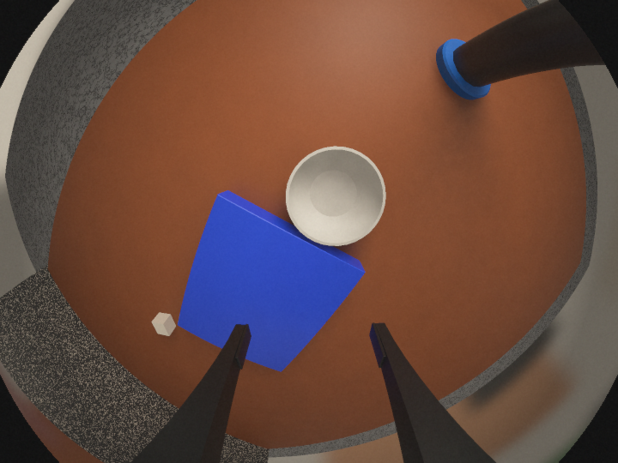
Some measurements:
### The spot at pixel (267,116) is how far from the camera? A rough figure will do. Spell it out.
Twenty centimetres.

### The cube at (164,323) is how far from the camera? A rough figure will do. Spell it out.
Twenty-seven centimetres.

### The bowl at (336,195) is how far from the camera? A rough figure will do. Spell it out.
Twenty-three centimetres.

### The box at (263,282) is how far from the camera? A rough figure will do. Spell it out.
Twenty-three centimetres.

### The spot at pixel (297,171) is how far from the camera? A rough figure will do. Spell it out.
Twenty centimetres.

